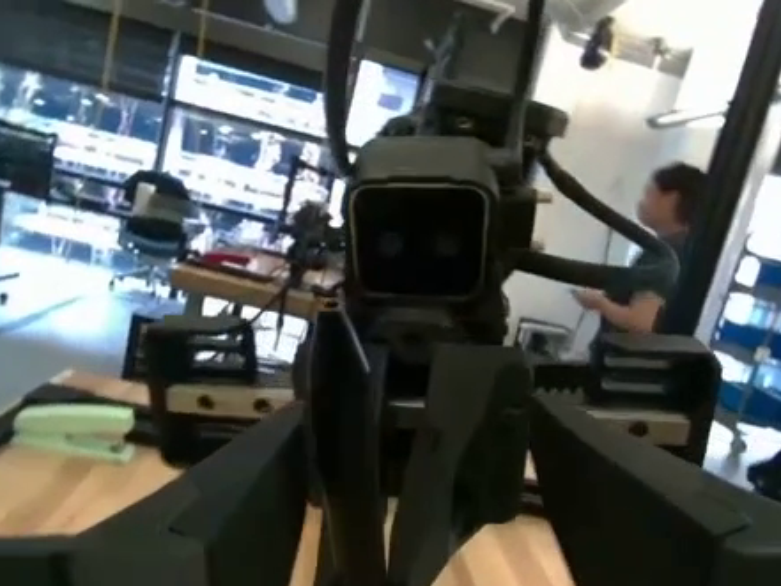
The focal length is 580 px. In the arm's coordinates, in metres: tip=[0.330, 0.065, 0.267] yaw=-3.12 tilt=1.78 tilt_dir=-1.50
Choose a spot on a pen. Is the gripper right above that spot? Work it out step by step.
Pen: at (337, 462)
Where the gripper would land: (384, 560)
Offset right in the image ≈ -0.014 m
Offset up in the image ≈ -0.010 m, ignoring height (the point only appears above the landing spot because of the viewpoint)
Image right, in the arm's axes = (cos(yaw), sin(yaw)) = (cos(-3.12), sin(-3.12)) = (-1.000, -0.022)
Image up, in the arm's axes = (-sin(yaw), cos(yaw)) = (0.022, -1.000)
Move = offset right × image right + offset up × image up = -0.014 × (-1.000, -0.022) + (-0.010) × (0.022, -1.000) = (0.014, 0.010) m
New position = tip + move = (0.330, 0.065) + (0.014, 0.010) = (0.344, 0.075) m
Length of the move = √(0.014² + 0.010²) = 0.017 m
Lined up (within 0.02 m)? 0.017 < 0.02, so yes
